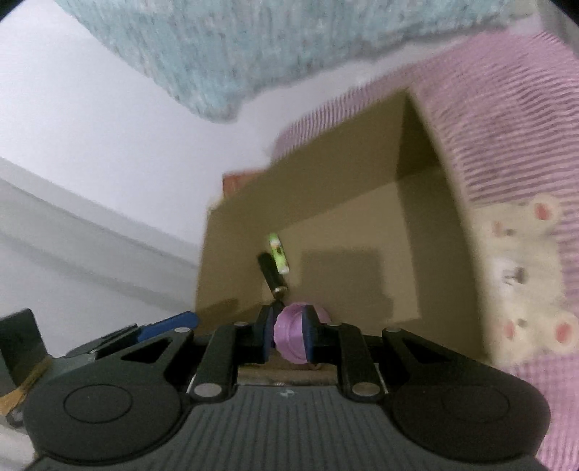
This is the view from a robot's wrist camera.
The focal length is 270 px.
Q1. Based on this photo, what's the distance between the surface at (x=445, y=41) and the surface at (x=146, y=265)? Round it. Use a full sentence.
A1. The surface at (x=445, y=41) and the surface at (x=146, y=265) sit about 55 inches from each other.

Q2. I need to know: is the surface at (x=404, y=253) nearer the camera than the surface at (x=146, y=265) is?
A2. yes

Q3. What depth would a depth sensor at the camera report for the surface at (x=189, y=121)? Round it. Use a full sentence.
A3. The surface at (x=189, y=121) is at a depth of 36 inches.

